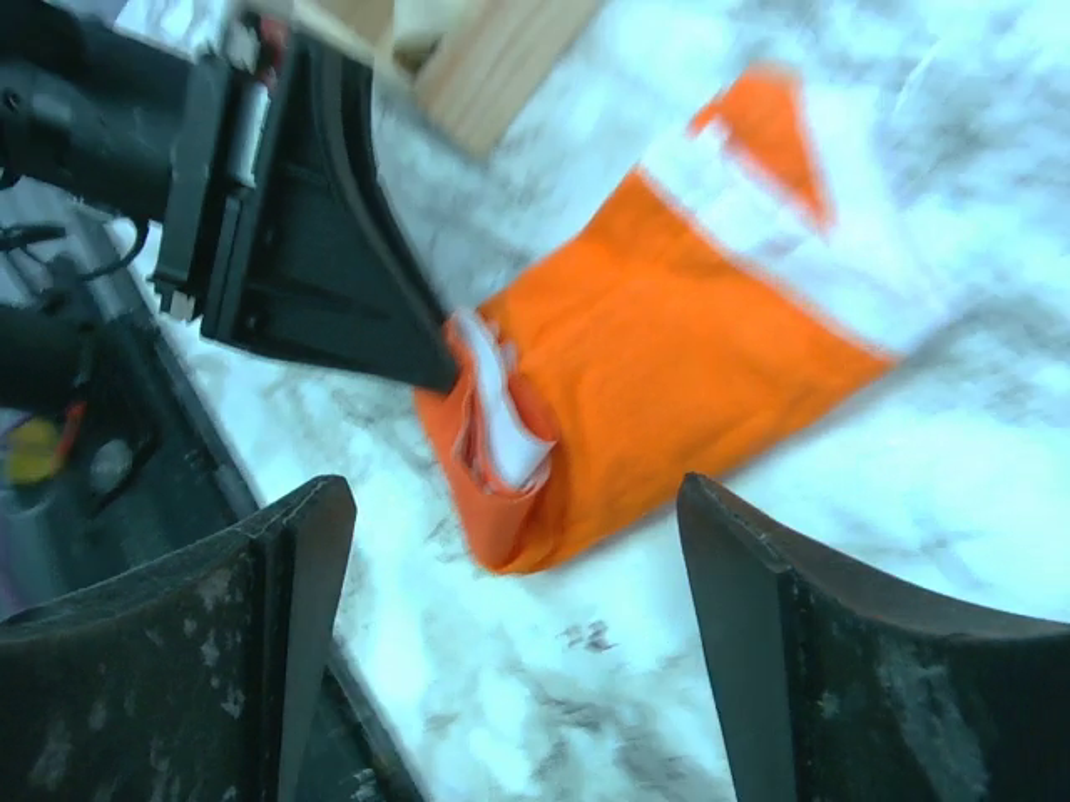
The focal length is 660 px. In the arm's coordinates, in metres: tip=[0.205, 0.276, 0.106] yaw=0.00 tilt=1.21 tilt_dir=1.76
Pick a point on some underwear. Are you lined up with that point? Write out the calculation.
Underwear: pixel (744, 284)
Where the gripper would land if lowered straight down: (646, 528)
Error right in the image ≈ 0.045 m
Error up in the image ≈ 0.071 m
Image right, in the arm's axes = (cos(yaw), sin(yaw)) = (cos(0.00), sin(0.00)) = (1.000, 0.000)
Image up, in the arm's axes = (-sin(yaw), cos(yaw)) = (0.000, 1.000)
Move = error right × image right + error up × image up = 0.045 × (1.000, 0.000) + 0.071 × (0.000, 1.000) = (0.045, 0.071) m
New position = tip + move = (0.205, 0.276) + (0.045, 0.071) = (0.250, 0.347) m
Length of the move = √(0.045² + 0.071²) = 0.084 m
Lined up (within 0.02 m)? 0.084 ≥ 0.02, so no
